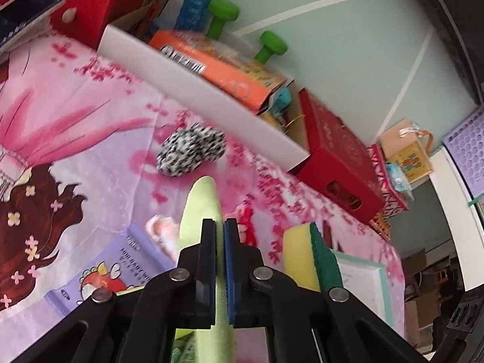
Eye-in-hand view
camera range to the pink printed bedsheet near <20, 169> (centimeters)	18.1
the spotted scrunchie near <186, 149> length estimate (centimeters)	8.5
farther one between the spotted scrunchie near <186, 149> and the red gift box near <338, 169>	red gift box
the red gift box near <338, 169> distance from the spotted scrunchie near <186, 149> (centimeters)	41.0
